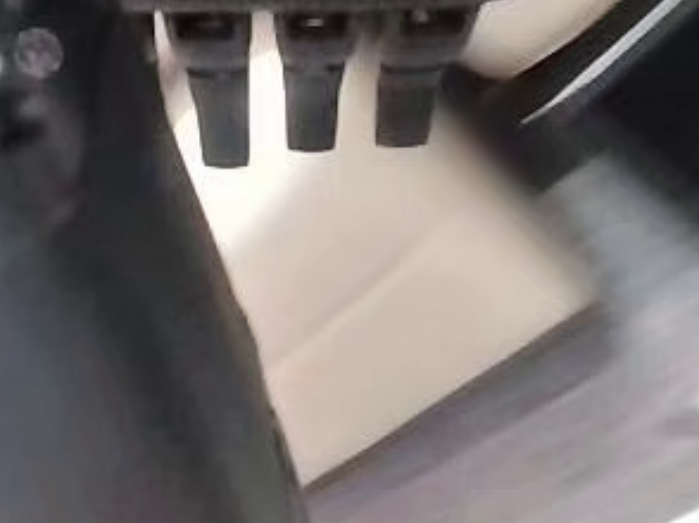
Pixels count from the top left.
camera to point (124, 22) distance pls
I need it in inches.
2.5 inches.
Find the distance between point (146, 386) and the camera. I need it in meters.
0.068 meters.
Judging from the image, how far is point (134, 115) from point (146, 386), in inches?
1.0 inches.
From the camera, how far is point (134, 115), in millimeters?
63 millimeters.
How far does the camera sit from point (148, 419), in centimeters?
6.9 centimeters.
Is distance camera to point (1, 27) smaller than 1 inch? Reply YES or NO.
NO.
